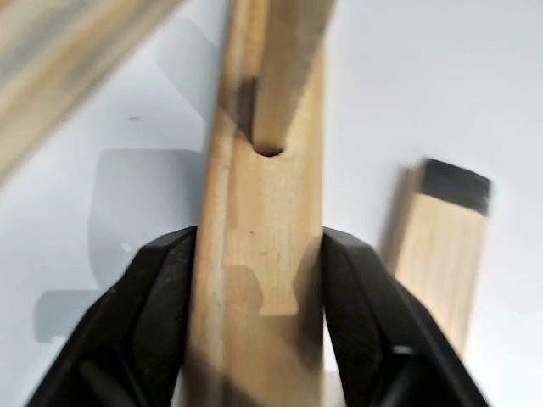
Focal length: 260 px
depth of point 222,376 7.1 centimetres
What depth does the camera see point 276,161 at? 8.8 centimetres
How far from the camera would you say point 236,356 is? 7.3 centimetres
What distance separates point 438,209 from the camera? 10.9 centimetres
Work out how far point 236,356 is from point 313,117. 8.5 centimetres
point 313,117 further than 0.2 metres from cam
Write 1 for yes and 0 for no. 0
